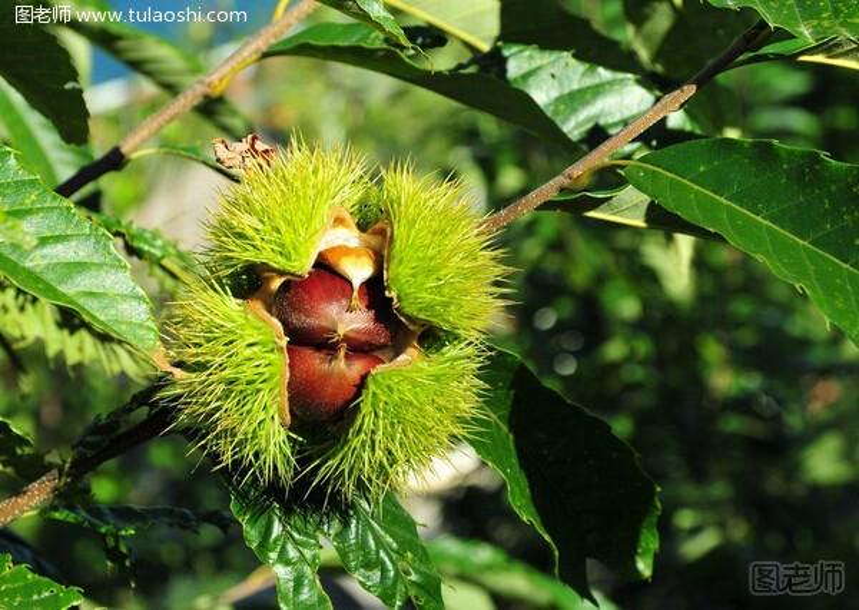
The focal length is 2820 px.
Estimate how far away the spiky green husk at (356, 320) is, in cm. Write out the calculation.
Opposite edges: (365, 159), (286, 491)
True size ≈ 8.0 cm
Apparent size = sqrt((365 - 286)^2 + (491 - 159)^2) = 341 px
Depth = focal length * true size / apparent size = 2820 * 8.0 / 341 = 66.2 cm
